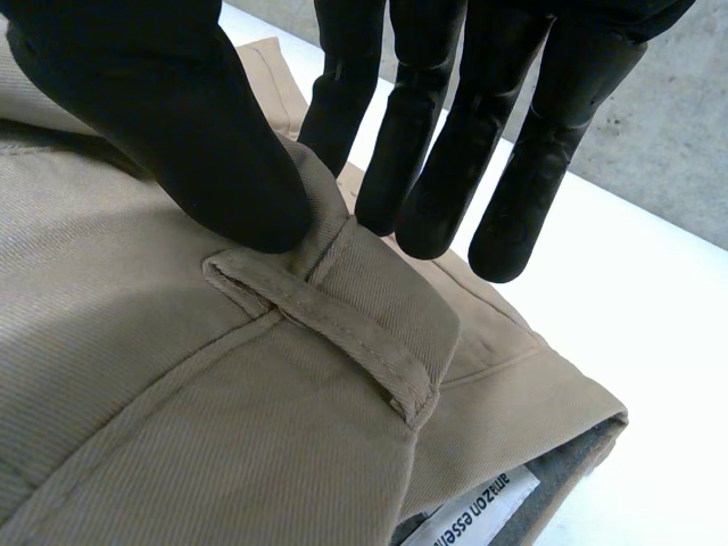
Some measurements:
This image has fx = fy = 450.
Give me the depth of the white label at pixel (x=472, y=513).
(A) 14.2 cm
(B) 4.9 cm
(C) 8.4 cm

(A)

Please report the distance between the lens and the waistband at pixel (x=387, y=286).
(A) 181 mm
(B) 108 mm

(B)

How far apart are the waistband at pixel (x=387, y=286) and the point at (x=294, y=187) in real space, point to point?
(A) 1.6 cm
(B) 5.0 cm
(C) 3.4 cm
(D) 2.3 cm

(C)

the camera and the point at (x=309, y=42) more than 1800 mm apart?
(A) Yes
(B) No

(B)

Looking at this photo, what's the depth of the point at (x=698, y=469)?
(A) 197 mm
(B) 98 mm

(A)

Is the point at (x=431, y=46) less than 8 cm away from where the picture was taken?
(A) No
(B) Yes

(A)

